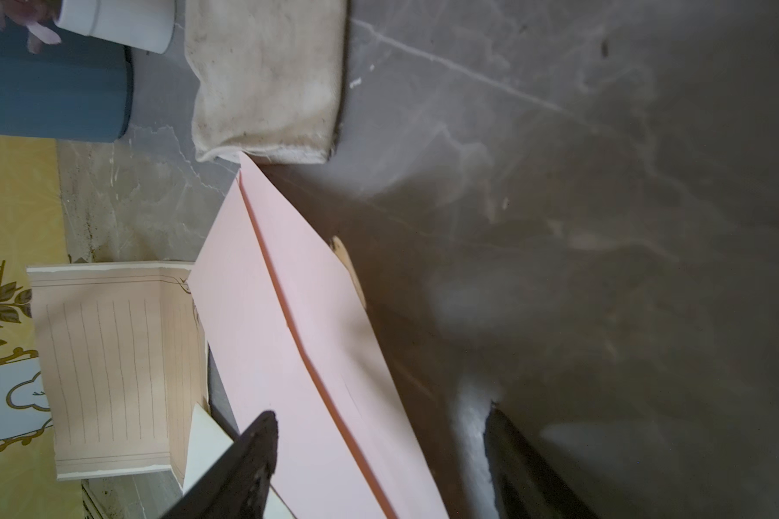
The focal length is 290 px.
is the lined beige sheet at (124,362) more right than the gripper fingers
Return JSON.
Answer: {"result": false}
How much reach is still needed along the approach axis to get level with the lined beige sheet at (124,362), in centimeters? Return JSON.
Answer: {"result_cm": 13.7}
